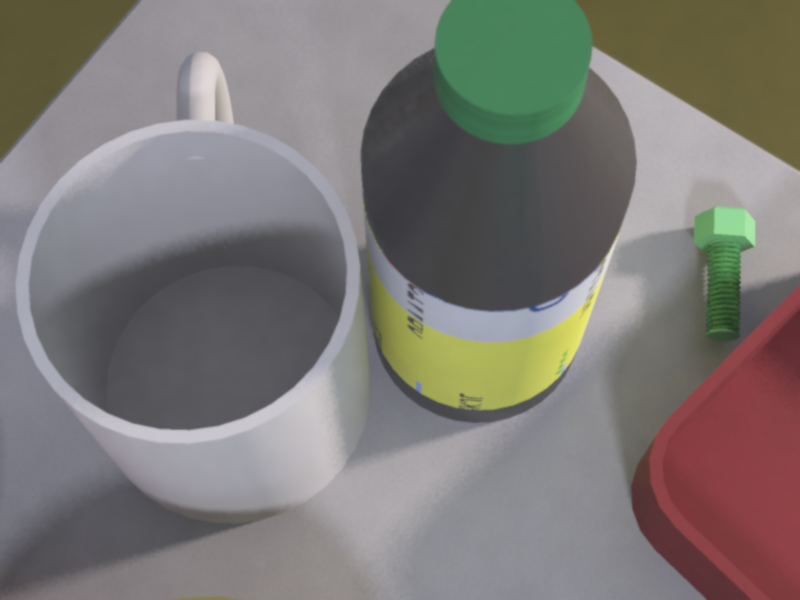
### From the camera, how far is pixel [332, 359], in centimetres? Tell me briefly.
Pixel [332, 359] lies at roughly 33.8 centimeters from the camera.

### Relative to the bottle at [492, 206], how far back does pixel [2, 411] sit, in centimetres? Tell me briefly.
Relative to the bottle at [492, 206], pixel [2, 411] is further back by 12.9 centimeters.

### What distance separates the mug at [202, 310] from the camera, in centimetres? Tell me briefly.
The mug at [202, 310] sits 44.0 centimeters from the camera.

### Please report the distance between the lens and the bolt at [723, 265]. Report lengths in centimetres. Tell me briefly.
Measured from the camera, the bolt at [723, 265] is 43.5 centimeters away.

### How far are pixel [187, 455] and the bolt at [723, 265] from each other, in centimetres? Tell me briefly.
The 3D distance between pixel [187, 455] and the bolt at [723, 265] comes to 17.7 centimeters.

### How far is it from the bottle at [492, 206] over to the mug at [202, 310], in centimetres? Tell me briefly.
The distance of the bottle at [492, 206] from the mug at [202, 310] is about 15.6 centimeters.

### Need depth of pixel [409, 131] from the camera. Report lengths in centimetres. Tell me briefly.
In camera coordinates, pixel [409, 131] has a depth of 31.1 centimeters.

### Compared with pixel [790, 220], is pixel [330, 242] farther from the camera? Return a boolean.
false

